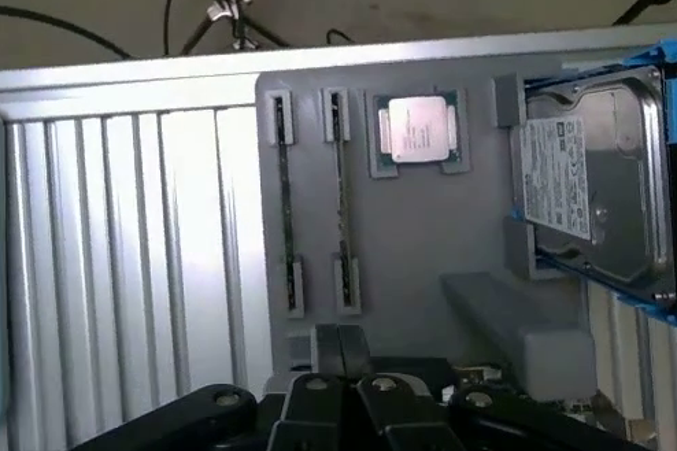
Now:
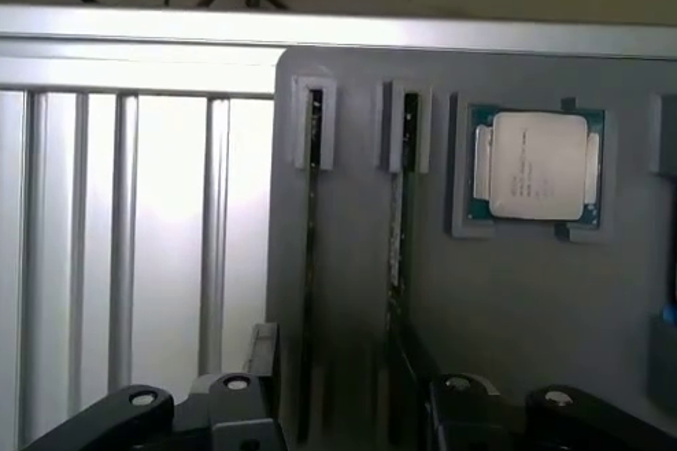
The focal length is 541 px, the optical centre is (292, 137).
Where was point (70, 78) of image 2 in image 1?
[127, 107]
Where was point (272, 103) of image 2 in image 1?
[254, 108]
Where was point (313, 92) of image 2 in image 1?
[276, 99]
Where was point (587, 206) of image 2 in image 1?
[451, 150]
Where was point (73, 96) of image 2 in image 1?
[129, 118]
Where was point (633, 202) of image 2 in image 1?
[484, 145]
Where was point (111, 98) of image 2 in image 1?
[153, 116]
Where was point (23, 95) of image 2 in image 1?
[98, 121]
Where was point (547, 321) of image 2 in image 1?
[439, 225]
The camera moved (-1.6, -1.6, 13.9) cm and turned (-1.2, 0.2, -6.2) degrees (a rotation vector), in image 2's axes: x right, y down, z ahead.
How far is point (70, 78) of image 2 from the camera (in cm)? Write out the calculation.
In image 1: (127, 107)
Lens distortion: small
Without the rotation = (127, 107) rotated by (1.2, -0.2, 6.2) degrees = (129, 78)
Shift in x = 129 - 70 = 59 px
Pixels from centre = 129 - 292 = -163 px
Depth = (focal length × move right - pixels from centre × move ahead) / shift = (541 × (-1.6) - (-163) × 13.9) / 59 = (-865.6 - (-2265.7)) / 59 = 1400.1 / 59 = 23.7 cm
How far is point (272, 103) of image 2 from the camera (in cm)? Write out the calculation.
In image 1: (254, 108)
Lens distortion: small
Without the rotation = (254, 108) rotated by (1.2, -0.2, 6.2) degrees = (256, 93)
Shift in x = 256 - 272 = -16 px
Pixels from centre = 256 - 292 = -36 px
Depth = (focal length × move right - pixels from centre × move ahead) / shift = (541 × (-1.6) - (-36) × 13.9) / (-16) = (-865.6 - (-500.4)) / (-16) = -365.2 / (-16) = 22.8 cm
